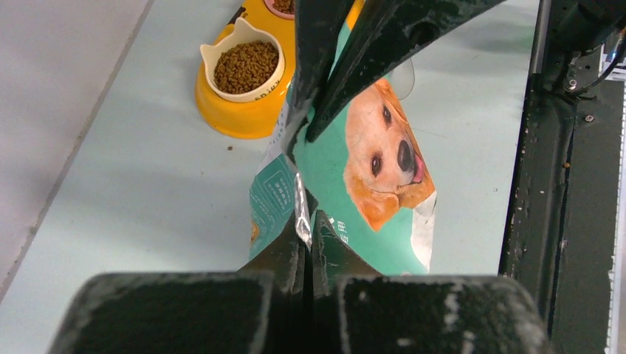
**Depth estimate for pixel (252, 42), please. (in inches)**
roughly 20.7 in

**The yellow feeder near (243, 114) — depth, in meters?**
roughly 0.497 m

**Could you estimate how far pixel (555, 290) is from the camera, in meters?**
roughly 0.393 m

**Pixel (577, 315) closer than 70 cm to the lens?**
yes

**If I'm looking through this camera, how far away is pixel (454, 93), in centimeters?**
roughly 49.1 cm

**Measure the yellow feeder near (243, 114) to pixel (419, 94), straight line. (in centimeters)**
roughly 27.8 cm

